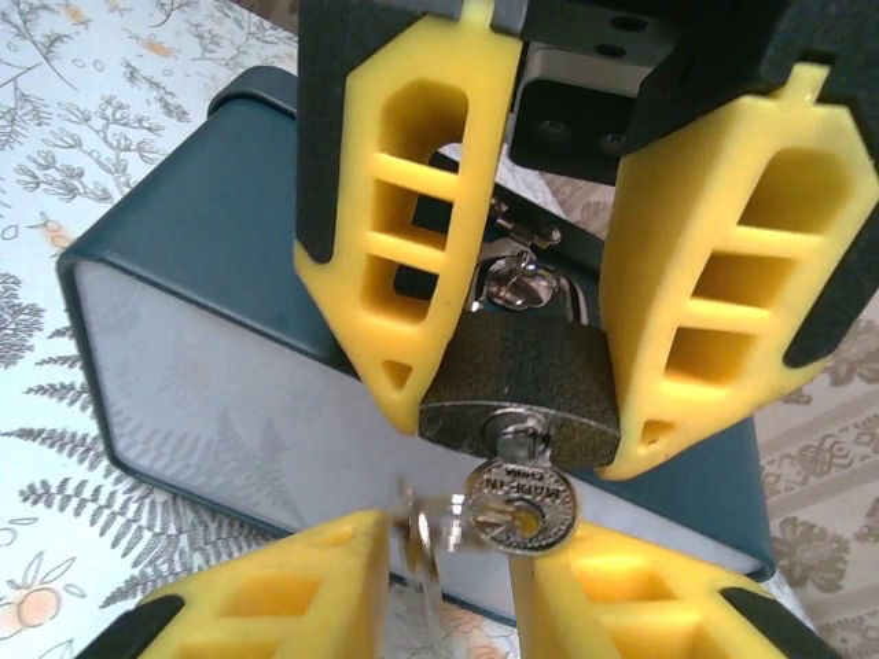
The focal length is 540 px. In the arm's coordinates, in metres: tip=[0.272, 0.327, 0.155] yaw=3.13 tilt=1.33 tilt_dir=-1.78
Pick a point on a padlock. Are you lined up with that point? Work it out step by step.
Padlock: at (530, 374)
Where the gripper would land if lowered vertically: (450, 533)
Error right in the image ≈ -0.006 m (measured parallel to the ground, though from here the point appears right of the landing spot)
Error up in the image ≈ 0.014 m
Image right, in the arm's axes = (cos(yaw), sin(yaw)) = (cos(3.13), sin(3.13)) = (-1.000, 0.012)
Image up, in the arm's axes = (-sin(yaw), cos(yaw)) = (-0.012, -1.000)
Move = error right × image right + error up × image up = -0.006 × (-1.000, 0.012) + 0.014 × (-0.012, -1.000) = (0.006, -0.014) m
Goal = tip + move = (0.272, 0.327) + (0.006, -0.014) = (0.278, 0.313) m
Distance to move = √(0.006² + (-0.014)²) = 0.015 m
Lined up (within 0.02 m)? 0.015 < 0.02, so yes
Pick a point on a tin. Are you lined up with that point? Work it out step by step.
Tin: at (208, 315)
Where the gripper would land if lowered vertically: (450, 533)
Error right in the image ≈ -0.049 m
Error up in the image ≈ 0.040 m
Image right, in the arm's axes = (cos(yaw), sin(yaw)) = (cos(3.13), sin(3.13)) = (-1.000, 0.012)
Image up, in the arm's axes = (-sin(yaw), cos(yaw)) = (-0.012, -1.000)
Move = error right × image right + error up × image up = -0.049 × (-1.000, 0.012) + 0.040 × (-0.012, -1.000) = (0.049, -0.041) m
Goal = tip + move = (0.272, 0.327) + (0.049, -0.041) = (0.321, 0.286) m
Distance to move = √(0.049² + (-0.041)²) = 0.064 m
Lined up (within 0.02 m)? 0.064 ≥ 0.02, so no
